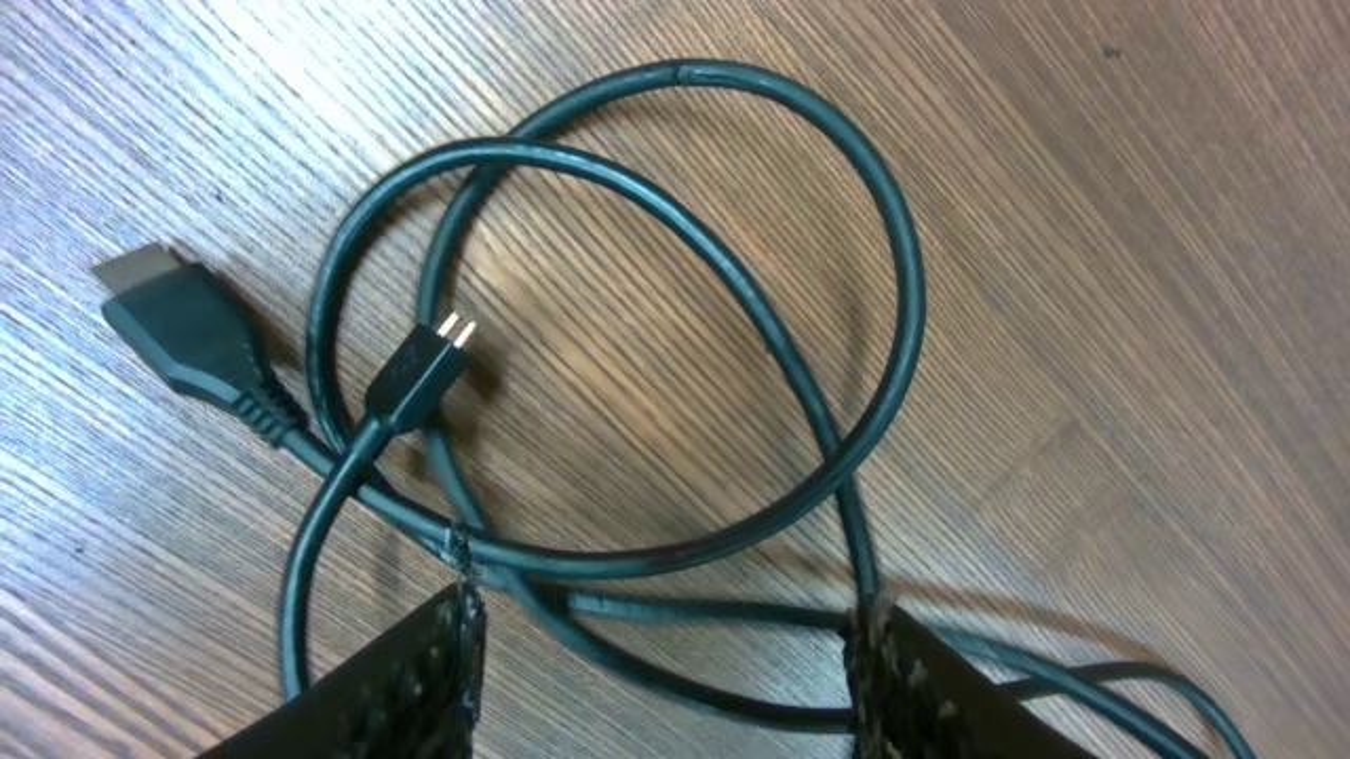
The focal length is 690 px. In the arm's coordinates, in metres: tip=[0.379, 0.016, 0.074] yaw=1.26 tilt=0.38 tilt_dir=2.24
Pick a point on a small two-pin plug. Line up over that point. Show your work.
Small two-pin plug: pixel (422, 370)
Going straight down, the gripper lands at: (600, 465)
Gap right in the image ≈ -0.040 m
Gap up in the image ≈ 0.028 m
Image right, in the arm's axes = (cos(yaw), sin(yaw)) = (cos(1.26), sin(1.26)) = (0.306, 0.952)
Image up, in the arm's axes = (-sin(yaw), cos(yaw)) = (-0.952, 0.306)
Move = gap right × image right + gap up × image up = -0.040 × (0.306, 0.952) + 0.028 × (-0.952, 0.306) = (-0.039, -0.030) m
Target = tip + move = (0.379, 0.016) + (-0.039, -0.030) = (0.340, -0.014) m
Distance to move = √((-0.039)² + (-0.030)²) = 0.049 m
Lined up before the move (within 0.02 m)? 0.049 ≥ 0.02, so no
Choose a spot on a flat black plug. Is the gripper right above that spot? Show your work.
Flat black plug: pixel (182, 327)
Going straight down, the gripper lands at: (600, 465)
Gap right in the image ≈ -0.088 m
Gap up in the image ≈ 0.037 m
Image right, in the arm's axes = (cos(yaw), sin(yaw)) = (cos(1.26), sin(1.26)) = (0.306, 0.952)
Image up, in the arm's axes = (-sin(yaw), cos(yaw)) = (-0.952, 0.306)
Move = gap right × image right + gap up × image up = -0.088 × (0.306, 0.952) + 0.037 × (-0.952, 0.306) = (-0.062, -0.072) m
Target = tip + move = (0.379, 0.016) + (-0.062, -0.072) = (0.317, -0.056) m
Distance to move = √((-0.062)² + (-0.072)²) = 0.095 m
Lined up (within 0.02 m)? 0.095 ≥ 0.02, so no
